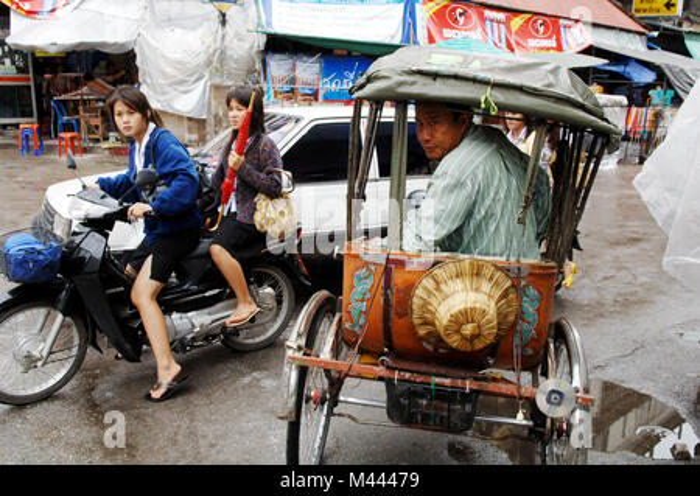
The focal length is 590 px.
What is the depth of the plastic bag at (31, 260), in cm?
308.4
